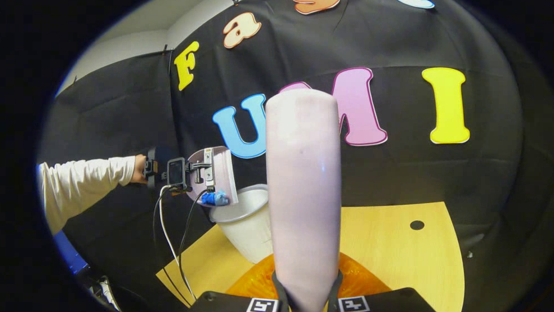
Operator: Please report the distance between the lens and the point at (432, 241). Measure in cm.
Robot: 31.1 cm
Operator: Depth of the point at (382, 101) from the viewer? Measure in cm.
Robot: 48.6 cm
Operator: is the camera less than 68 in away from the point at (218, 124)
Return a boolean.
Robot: true
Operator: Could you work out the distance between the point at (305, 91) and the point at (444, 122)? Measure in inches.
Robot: 24.0 in
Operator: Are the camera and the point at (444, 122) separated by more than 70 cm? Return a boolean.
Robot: false
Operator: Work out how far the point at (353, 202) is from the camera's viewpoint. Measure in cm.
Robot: 65.1 cm
